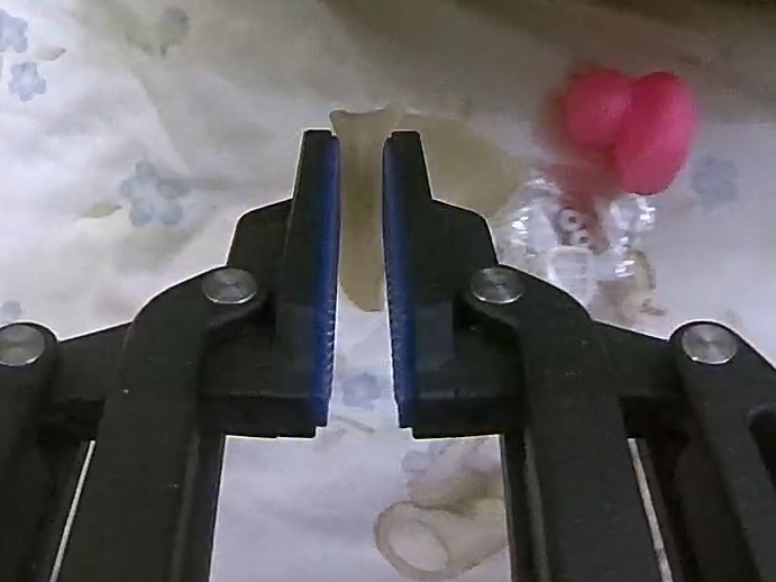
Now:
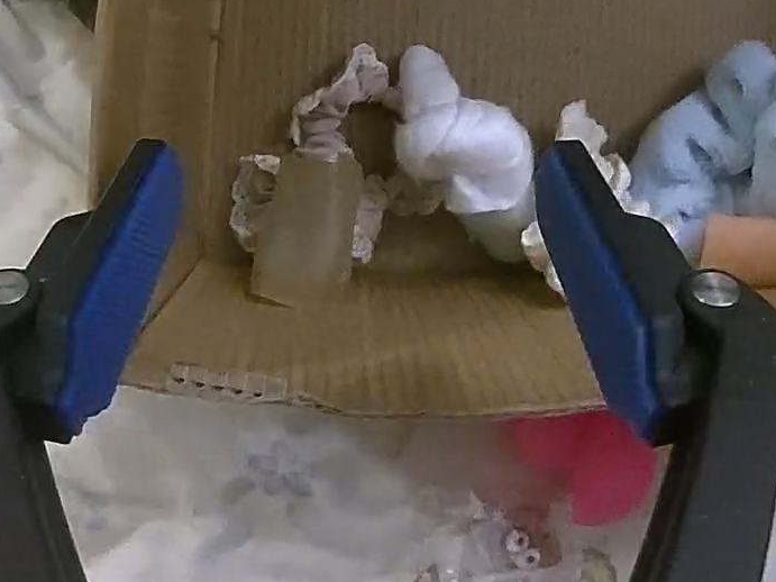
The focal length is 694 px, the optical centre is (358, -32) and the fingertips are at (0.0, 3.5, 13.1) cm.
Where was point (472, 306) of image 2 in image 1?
out of view
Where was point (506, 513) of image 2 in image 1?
[560, 186]
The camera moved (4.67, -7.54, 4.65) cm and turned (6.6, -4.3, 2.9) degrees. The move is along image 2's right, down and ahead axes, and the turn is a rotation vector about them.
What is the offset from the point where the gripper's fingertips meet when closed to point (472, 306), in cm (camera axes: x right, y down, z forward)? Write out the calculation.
Same point in image 1: out of view, so can't triangulate
Depth by eye ≈ 18.3 cm
Right of the camera ≈ 3.3 cm
Down from the camera ≈ 9.8 cm
Offset = (right, down, depth) − fingertips = (3.3, 9.8, 18.3) − (0.0, 3.5, 13.1) = (3.3, 6.3, 5.2) cm
If I closed now, would that point be between the fingertips? no
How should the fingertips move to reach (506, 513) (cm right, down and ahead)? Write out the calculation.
Same point in image 1: (560, 186)
Lens distortion: too large to triangulate
Depth by eye ≈ 17.2 cm
Right of the camera ≈ 4.9 cm
Down from the camera ≈ 17.9 cm
Offset = (right, down, depth) − fingertips = (4.9, 17.9, 17.2) − (0.0, 3.5, 13.1) = (4.9, 14.4, 4.1) cm
If I closed now, would that point be between the fingertips? no
